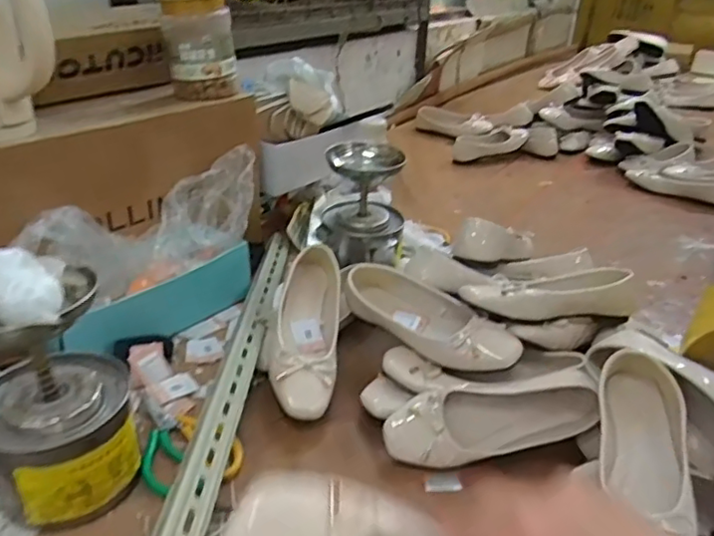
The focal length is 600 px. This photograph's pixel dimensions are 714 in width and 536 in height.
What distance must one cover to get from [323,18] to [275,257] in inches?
27.68

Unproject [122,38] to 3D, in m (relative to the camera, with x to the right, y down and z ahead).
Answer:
(-0.354, -0.347, 0.923)

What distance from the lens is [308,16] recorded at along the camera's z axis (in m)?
1.390

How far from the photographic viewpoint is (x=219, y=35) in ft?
2.955

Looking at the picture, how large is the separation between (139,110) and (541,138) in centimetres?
116.9

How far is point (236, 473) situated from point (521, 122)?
1.443 meters

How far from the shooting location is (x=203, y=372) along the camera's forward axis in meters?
0.809

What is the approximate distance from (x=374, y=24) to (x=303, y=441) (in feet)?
4.007

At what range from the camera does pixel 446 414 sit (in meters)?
0.688

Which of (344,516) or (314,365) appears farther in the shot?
(314,365)

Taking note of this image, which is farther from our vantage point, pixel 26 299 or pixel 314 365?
pixel 314 365

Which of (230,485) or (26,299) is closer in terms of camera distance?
(26,299)

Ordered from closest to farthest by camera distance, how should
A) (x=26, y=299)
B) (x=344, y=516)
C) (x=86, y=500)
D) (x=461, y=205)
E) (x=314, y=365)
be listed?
(x=344, y=516)
(x=26, y=299)
(x=86, y=500)
(x=314, y=365)
(x=461, y=205)

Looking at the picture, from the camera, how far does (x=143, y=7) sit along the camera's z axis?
3.365ft

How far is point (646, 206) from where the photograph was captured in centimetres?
131.2

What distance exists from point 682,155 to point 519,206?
451 mm

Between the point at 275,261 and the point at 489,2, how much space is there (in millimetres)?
1697

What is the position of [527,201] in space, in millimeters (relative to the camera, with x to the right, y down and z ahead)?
(422, -164, 1484)

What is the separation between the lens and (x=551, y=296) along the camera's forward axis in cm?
74.4

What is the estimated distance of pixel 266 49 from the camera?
4.549 feet

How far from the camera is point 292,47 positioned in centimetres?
139.3

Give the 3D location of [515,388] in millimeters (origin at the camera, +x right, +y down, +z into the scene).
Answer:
(186, 141, 704)

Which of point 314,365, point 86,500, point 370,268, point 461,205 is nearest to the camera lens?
point 86,500
